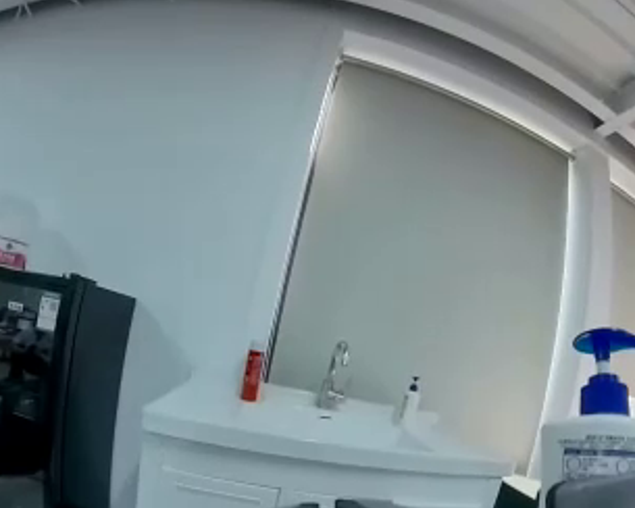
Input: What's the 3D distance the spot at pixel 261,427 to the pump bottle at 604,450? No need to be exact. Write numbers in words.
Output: seven hundred six millimetres
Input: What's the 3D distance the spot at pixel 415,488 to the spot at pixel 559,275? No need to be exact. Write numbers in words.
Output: one thousand six hundred ninety-five millimetres
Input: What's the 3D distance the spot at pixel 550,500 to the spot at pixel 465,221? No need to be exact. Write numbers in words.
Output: one thousand six hundred sixty-five millimetres
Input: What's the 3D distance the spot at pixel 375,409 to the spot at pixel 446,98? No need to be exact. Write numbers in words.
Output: one thousand seven hundred sixty-eight millimetres
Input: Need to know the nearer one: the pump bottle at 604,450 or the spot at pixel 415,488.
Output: the pump bottle at 604,450
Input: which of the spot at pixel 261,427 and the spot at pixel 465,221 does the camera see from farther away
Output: the spot at pixel 465,221
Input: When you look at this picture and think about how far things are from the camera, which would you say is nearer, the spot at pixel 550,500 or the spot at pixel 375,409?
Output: the spot at pixel 550,500
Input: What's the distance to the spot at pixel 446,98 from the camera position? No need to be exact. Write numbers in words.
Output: one thousand seven hundred ninety-six millimetres
